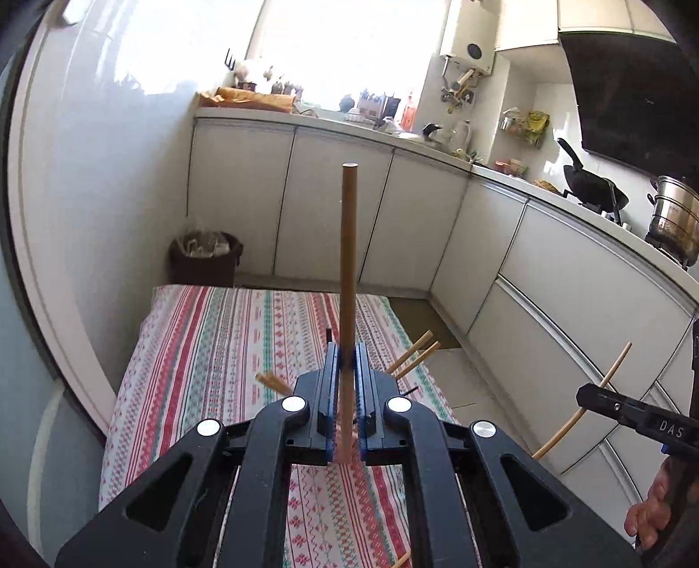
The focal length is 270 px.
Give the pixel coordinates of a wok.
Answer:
(593, 188)

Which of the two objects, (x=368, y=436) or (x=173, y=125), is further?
(x=173, y=125)

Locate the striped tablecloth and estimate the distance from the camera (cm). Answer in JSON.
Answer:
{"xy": [207, 345], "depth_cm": 45.9}

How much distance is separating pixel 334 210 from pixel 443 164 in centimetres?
52.3

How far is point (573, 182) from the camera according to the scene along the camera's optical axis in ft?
2.426

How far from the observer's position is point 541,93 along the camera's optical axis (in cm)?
106.9

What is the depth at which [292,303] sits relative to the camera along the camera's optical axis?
645mm

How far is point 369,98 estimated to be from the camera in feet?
4.268

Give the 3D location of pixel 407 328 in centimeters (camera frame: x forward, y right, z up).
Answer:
(120.5, 26.1, -20.1)

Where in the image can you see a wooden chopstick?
(349, 243)

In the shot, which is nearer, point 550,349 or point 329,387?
point 329,387

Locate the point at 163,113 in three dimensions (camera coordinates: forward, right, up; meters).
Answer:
(0.508, -0.510, 0.469)

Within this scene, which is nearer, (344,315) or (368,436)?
(368,436)

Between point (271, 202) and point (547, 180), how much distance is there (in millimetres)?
1459

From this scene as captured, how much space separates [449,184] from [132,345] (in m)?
1.325

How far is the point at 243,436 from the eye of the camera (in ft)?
0.213

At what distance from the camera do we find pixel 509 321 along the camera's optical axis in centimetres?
87.1

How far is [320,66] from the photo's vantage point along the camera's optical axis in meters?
1.249

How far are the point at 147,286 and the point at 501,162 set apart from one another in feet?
5.785

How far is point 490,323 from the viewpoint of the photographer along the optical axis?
0.966 meters

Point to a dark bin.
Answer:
(206, 256)
